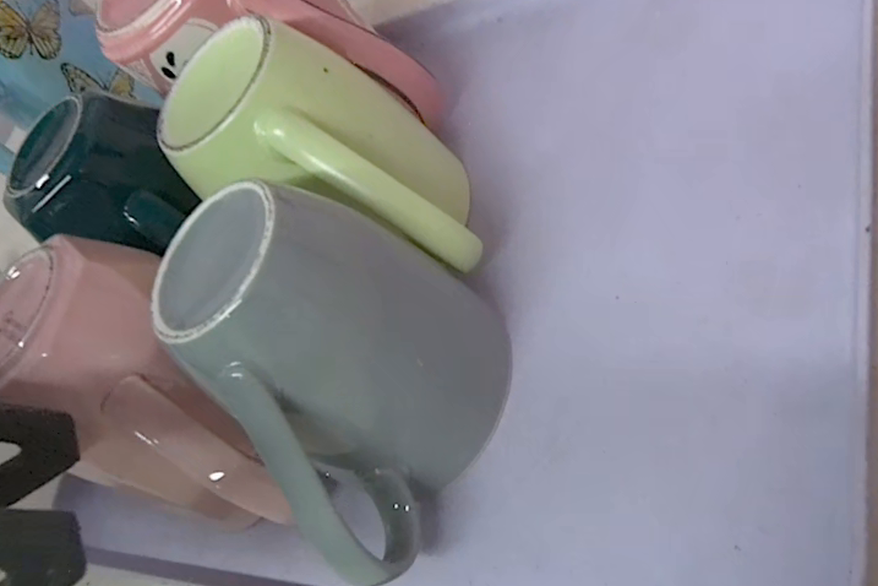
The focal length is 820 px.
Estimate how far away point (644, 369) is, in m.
0.274
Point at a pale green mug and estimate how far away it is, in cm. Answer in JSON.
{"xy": [272, 110], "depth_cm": 28.5}
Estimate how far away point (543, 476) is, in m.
0.277
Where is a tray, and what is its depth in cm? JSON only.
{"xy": [648, 535], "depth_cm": 24.8}
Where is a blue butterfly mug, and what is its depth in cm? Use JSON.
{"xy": [20, 54], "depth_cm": 49.0}
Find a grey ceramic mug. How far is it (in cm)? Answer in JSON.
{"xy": [354, 356], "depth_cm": 25.2}
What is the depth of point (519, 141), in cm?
35.8
